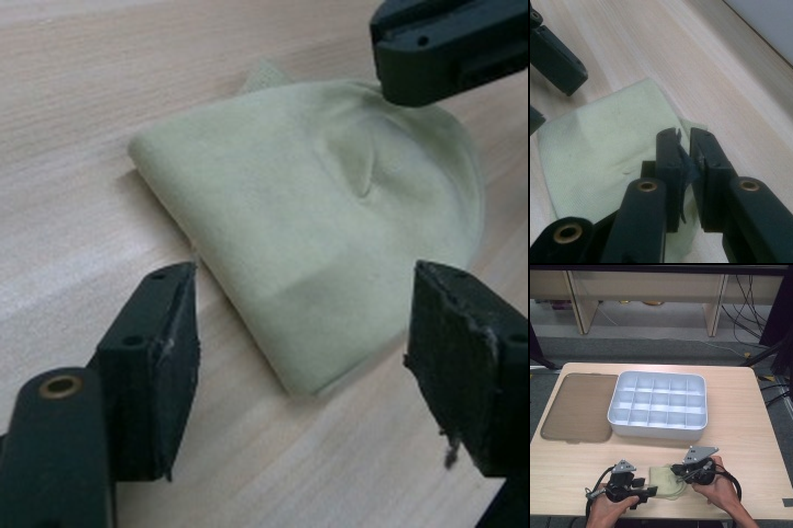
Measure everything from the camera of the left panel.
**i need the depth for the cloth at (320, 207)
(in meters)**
0.124 metres.

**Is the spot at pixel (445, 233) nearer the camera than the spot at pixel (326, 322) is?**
No.

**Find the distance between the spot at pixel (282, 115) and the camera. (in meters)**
0.132 metres.

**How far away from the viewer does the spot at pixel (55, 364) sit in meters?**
0.105 metres.

